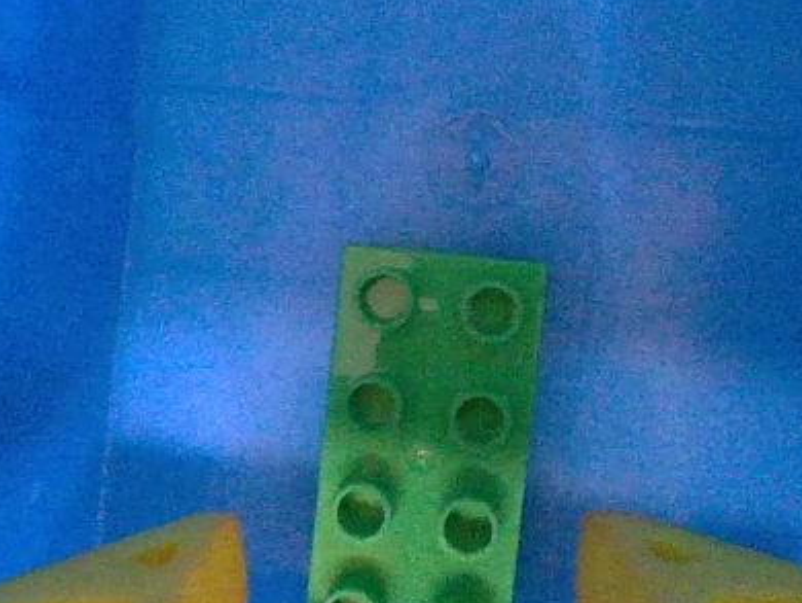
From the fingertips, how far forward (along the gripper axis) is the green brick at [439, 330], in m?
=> 0.036
